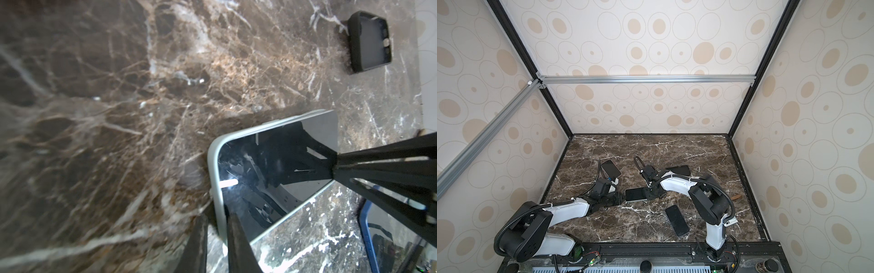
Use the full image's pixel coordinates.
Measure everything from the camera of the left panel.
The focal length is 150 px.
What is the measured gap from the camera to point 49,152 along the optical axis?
66 mm

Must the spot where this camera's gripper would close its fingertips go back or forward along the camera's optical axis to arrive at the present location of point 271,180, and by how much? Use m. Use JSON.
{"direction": "forward", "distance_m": 0.024}

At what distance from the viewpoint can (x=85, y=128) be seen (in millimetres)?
73

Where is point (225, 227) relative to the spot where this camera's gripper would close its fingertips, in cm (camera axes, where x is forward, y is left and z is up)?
(0.4, -0.6, -0.4)

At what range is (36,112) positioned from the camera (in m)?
0.065

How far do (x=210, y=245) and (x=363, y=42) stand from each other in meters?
0.328

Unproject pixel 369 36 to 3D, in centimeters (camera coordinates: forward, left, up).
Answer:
(24.4, -24.5, 14.9)

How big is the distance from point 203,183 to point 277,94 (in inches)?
3.89

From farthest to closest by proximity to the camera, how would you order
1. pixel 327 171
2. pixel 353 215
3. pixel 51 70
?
pixel 353 215 > pixel 327 171 > pixel 51 70

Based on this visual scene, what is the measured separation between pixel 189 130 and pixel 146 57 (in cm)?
4.6

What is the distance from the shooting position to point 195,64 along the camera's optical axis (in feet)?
0.331

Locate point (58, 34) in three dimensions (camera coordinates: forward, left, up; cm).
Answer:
(6.9, 7.1, 4.3)

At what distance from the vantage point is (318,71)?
0.173 meters

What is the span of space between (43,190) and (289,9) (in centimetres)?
21.9

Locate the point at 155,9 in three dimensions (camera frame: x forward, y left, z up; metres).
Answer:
(0.090, 0.036, 0.069)

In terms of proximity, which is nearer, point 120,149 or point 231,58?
point 120,149

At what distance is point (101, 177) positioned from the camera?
0.075 metres

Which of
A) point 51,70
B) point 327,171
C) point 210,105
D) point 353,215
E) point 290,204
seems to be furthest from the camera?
point 353,215

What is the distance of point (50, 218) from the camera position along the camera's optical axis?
6.6 centimetres

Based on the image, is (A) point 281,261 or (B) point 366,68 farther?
(B) point 366,68

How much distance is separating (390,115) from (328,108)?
0.226m

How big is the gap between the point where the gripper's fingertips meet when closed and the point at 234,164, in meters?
0.036

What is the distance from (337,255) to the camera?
0.181 meters

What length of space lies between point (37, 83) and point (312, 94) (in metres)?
0.209

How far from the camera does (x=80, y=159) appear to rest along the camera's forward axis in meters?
0.072

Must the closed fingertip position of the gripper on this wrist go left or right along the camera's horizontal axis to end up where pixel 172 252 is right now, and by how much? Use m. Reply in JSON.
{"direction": "left", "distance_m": 0.025}

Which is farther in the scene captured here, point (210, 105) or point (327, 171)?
point (327, 171)
